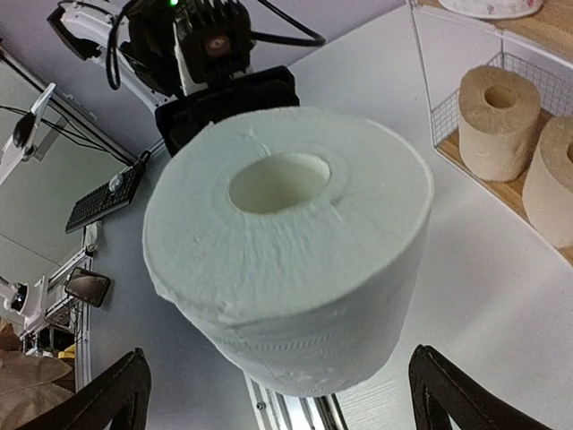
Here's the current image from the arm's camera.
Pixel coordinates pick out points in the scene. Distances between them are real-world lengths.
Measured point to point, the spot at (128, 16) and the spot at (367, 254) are 9.1 in apart.
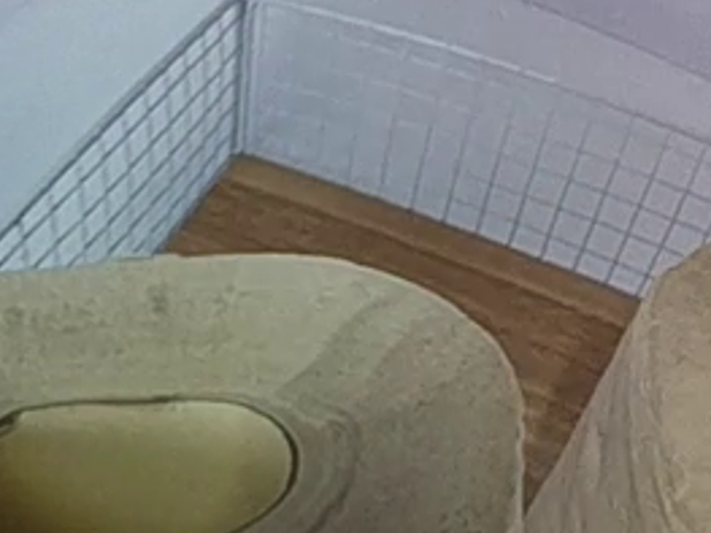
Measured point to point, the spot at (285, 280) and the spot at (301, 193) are 8.6 in apart.
